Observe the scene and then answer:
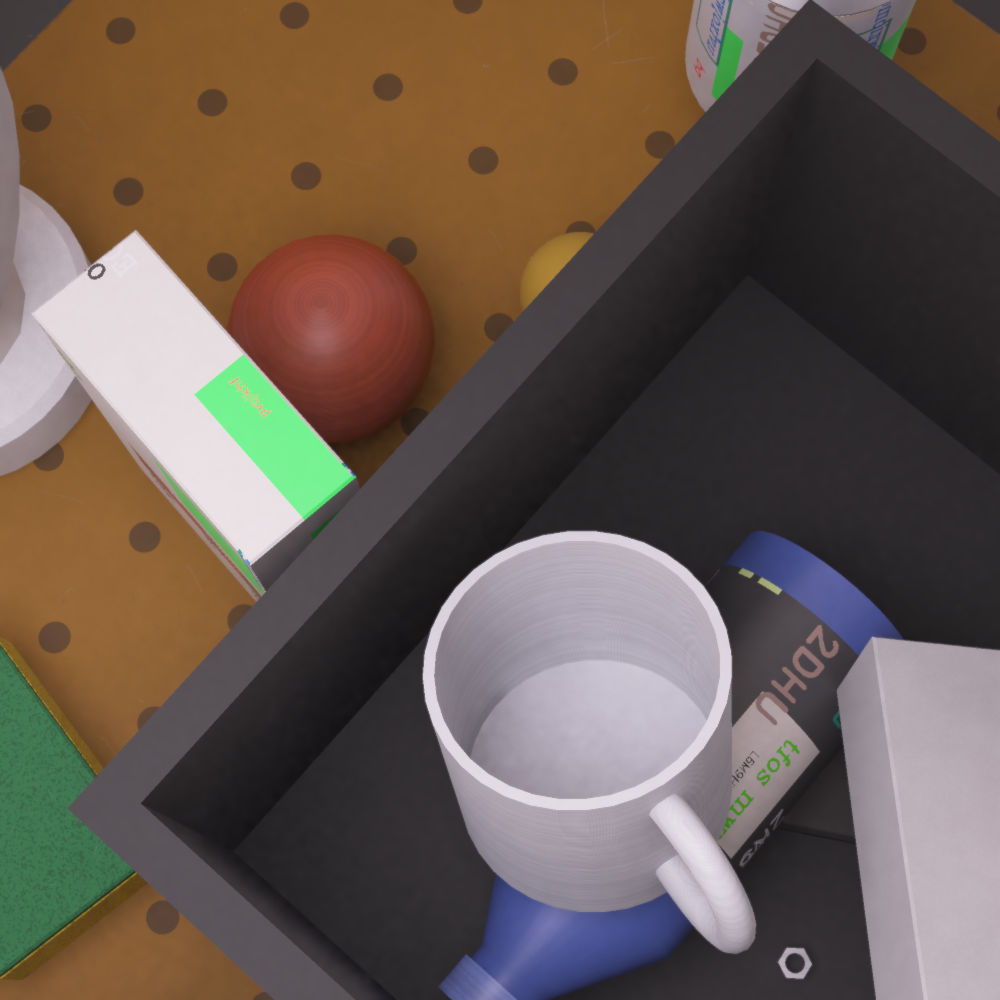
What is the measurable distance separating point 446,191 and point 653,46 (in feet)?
0.32

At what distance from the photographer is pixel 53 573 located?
2.228 feet

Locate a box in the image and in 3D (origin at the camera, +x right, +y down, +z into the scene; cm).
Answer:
[197,413], at (-8.2, -2.3, 52.2)

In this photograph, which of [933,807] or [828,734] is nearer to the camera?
[933,807]

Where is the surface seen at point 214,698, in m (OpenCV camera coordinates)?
(-0.073, 0.051, 0.496)

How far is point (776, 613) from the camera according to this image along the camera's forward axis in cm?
59.6

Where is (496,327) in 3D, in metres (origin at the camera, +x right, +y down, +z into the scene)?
(-0.001, -0.063, 0.700)

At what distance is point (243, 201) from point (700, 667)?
27.1cm

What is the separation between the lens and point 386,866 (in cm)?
65.0

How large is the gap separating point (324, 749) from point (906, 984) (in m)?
0.23

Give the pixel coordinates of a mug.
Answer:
(592, 717)

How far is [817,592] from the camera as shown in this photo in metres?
0.60

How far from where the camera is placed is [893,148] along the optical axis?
550 mm

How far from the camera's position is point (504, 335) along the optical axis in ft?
1.71

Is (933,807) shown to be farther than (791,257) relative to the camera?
No

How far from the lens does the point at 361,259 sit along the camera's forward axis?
639 millimetres

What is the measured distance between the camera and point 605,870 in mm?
530

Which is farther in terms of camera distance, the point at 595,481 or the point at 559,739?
the point at 595,481

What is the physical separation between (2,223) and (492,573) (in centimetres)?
19.0
